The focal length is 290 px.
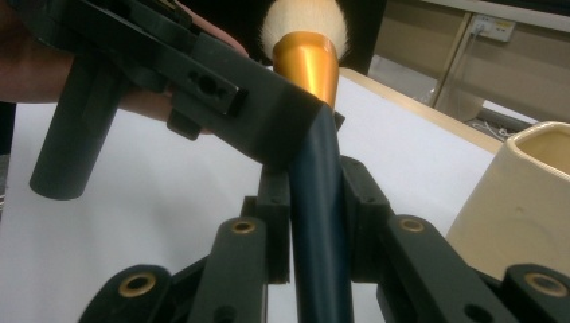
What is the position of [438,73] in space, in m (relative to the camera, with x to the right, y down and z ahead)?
(0.718, -0.411, 1.356)

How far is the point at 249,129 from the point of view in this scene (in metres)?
0.076

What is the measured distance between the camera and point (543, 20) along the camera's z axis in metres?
1.022

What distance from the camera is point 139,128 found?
34.6cm

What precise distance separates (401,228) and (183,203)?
0.738 feet

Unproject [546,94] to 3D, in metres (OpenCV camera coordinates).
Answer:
(1.019, -0.259, 1.131)

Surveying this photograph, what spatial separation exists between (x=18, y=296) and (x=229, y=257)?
0.695ft

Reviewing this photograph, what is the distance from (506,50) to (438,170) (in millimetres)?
1161

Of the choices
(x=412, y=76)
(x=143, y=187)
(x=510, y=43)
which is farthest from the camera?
(x=412, y=76)

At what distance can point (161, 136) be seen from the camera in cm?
33.8

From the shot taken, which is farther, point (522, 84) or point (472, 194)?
point (522, 84)

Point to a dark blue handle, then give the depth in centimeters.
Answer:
(321, 222), 7.7 centimeters

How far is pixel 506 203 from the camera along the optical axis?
172mm

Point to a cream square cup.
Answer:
(531, 202)

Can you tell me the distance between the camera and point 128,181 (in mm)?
274

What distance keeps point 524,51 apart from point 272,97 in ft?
4.753

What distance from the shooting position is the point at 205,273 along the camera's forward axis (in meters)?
0.052

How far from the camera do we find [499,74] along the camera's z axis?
1196 mm

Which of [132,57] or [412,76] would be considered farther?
[412,76]
